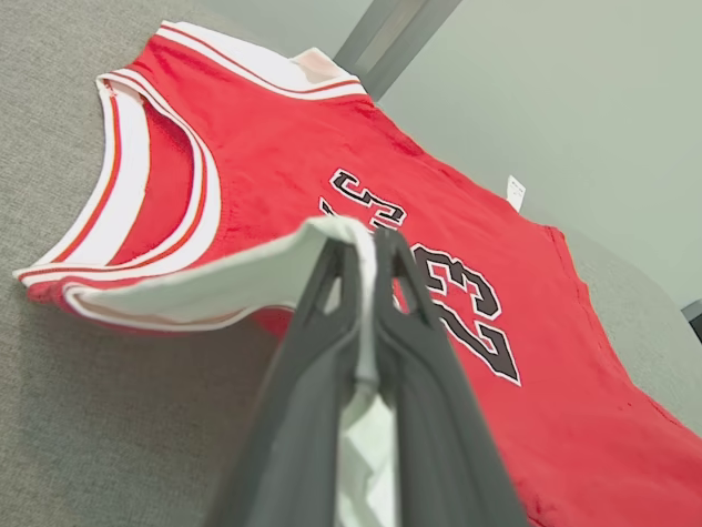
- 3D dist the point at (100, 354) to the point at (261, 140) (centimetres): 17
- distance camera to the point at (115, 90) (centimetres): 30
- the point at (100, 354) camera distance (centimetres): 22
